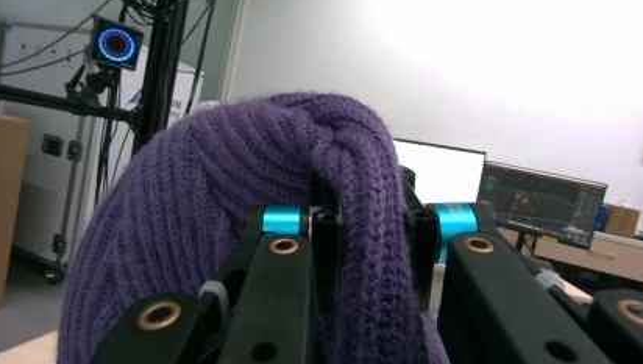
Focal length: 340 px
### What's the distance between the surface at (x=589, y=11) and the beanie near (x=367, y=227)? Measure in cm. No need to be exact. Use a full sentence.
Between the surface at (x=589, y=11) and the beanie near (x=367, y=227), the distance is 353 cm.

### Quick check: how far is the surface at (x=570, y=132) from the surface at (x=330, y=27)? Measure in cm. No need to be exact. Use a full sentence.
A string stretched from the surface at (x=570, y=132) to the surface at (x=330, y=27) would measure 225 cm.

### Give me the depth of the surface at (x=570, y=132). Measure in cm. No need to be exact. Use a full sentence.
The photo places the surface at (x=570, y=132) at a depth of 266 cm.

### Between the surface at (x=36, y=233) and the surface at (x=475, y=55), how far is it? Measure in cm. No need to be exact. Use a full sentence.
The straight-line distance between the surface at (x=475, y=55) and the surface at (x=36, y=233) is 336 cm.

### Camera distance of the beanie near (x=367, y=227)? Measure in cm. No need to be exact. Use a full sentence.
Relative to the camera, the beanie near (x=367, y=227) sits at a depth of 8 cm.

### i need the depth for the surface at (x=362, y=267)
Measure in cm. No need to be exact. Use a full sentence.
Seen from the camera, the surface at (x=362, y=267) lies at a depth of 8 cm.

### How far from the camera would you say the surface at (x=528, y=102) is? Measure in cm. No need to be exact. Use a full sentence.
The depth of the surface at (x=528, y=102) is 274 cm.

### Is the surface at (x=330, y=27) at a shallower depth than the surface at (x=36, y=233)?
nope

